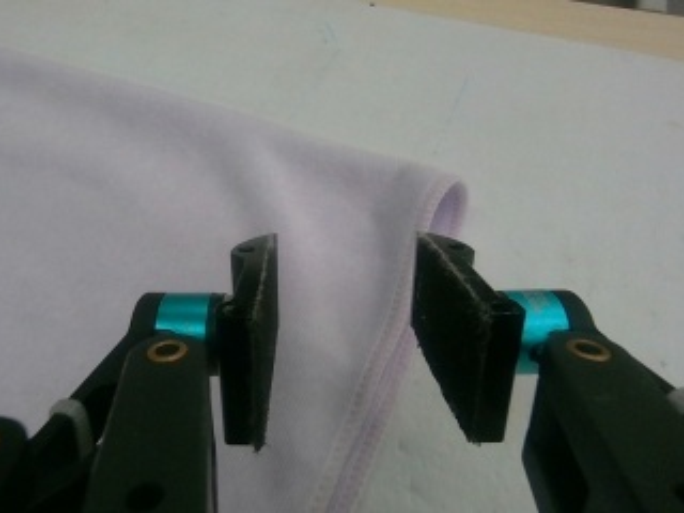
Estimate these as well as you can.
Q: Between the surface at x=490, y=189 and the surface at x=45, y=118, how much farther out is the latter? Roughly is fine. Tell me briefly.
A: 3 centimeters behind.
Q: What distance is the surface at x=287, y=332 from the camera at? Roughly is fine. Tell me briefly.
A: Approximately 17 centimeters.
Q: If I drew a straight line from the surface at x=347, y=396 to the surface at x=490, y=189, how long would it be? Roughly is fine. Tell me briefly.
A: Around 11 centimeters, point to point.
